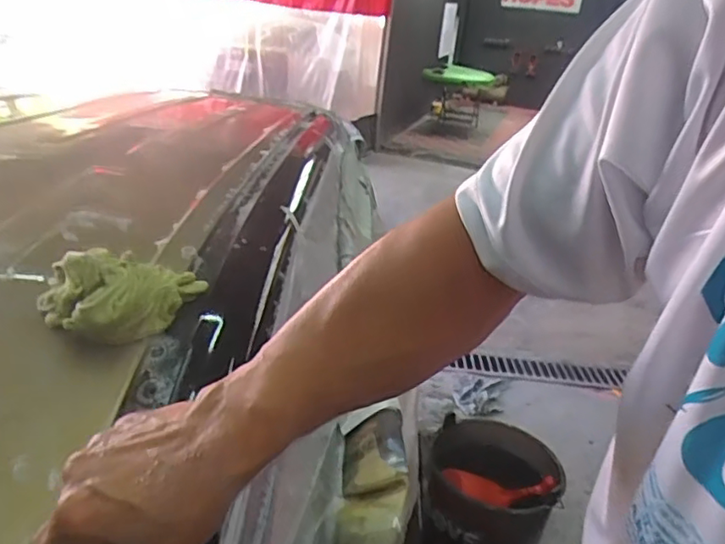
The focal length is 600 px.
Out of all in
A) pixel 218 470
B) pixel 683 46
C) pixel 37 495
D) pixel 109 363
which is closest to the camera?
pixel 683 46

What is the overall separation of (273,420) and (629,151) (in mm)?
229

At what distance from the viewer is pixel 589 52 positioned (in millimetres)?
303

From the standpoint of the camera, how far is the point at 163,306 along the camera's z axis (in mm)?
567

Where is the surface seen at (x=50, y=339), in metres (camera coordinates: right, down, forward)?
(-0.270, 0.058, 0.518)

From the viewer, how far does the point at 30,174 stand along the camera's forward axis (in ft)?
3.086

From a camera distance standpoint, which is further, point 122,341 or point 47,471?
point 122,341

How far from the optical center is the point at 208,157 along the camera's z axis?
3.565ft

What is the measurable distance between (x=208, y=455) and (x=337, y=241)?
2.441 feet

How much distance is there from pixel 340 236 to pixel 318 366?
29.68 inches

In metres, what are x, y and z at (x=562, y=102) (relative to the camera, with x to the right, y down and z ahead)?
(0.102, -0.086, 0.306)

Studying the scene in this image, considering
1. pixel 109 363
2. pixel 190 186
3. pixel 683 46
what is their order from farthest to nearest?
pixel 190 186
pixel 109 363
pixel 683 46

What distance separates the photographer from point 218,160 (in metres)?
1.100

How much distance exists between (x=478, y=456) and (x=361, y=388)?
1.181m

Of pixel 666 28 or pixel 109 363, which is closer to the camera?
pixel 666 28

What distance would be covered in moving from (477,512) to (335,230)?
2.186ft

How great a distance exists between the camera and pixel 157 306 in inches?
22.13

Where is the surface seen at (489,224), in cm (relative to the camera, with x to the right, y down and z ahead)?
(7.0, -2.6, 33.0)

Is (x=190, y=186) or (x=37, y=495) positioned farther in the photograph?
(x=190, y=186)

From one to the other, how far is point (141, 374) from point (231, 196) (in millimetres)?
432

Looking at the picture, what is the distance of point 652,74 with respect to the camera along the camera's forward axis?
248 millimetres

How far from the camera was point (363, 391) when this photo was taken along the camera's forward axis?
352mm

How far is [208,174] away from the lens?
44.76 inches
